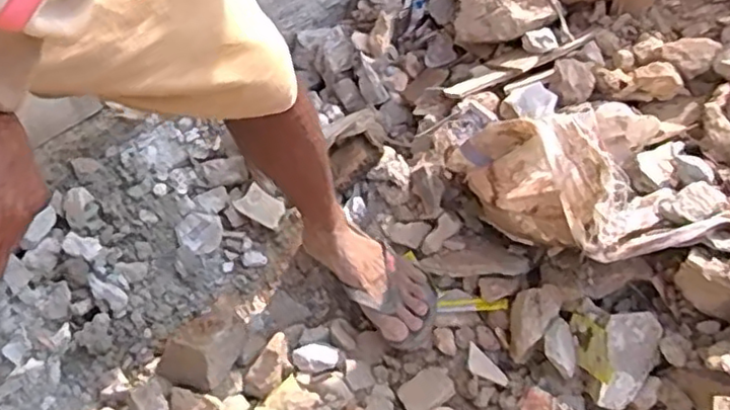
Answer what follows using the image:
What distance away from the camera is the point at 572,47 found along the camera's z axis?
106.4 cm

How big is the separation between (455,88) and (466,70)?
6.3cm

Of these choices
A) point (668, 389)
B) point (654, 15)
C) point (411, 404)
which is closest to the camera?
point (668, 389)

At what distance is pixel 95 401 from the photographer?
93.3 centimetres

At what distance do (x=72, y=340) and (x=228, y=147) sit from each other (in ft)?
1.331

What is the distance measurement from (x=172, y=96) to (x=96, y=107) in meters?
0.567

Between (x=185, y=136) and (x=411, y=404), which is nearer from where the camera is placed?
(x=411, y=404)

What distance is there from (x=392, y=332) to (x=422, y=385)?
90 millimetres

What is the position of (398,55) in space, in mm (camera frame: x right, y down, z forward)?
(62, -273, 1181)

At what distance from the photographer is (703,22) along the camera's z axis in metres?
1.015

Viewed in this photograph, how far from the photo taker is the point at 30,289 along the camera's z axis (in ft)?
3.259

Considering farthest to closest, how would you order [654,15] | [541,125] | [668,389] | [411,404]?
1. [654,15]
2. [411,404]
3. [668,389]
4. [541,125]

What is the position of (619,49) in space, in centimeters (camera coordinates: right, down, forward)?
(40.6, -24.9, 103.4)

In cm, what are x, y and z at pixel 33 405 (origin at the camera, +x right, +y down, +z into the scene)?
(-46.2, 28.0, 92.1)

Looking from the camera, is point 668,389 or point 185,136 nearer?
point 668,389

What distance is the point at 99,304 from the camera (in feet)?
3.283

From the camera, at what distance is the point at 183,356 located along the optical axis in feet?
2.869

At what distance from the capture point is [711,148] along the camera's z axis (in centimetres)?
87.7

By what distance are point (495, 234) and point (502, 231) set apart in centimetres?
3.5

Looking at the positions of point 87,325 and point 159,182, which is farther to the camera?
point 159,182

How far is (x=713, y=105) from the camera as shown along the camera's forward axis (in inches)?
35.59

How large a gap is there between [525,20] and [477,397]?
587mm

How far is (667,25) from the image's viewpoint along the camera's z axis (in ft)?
3.403
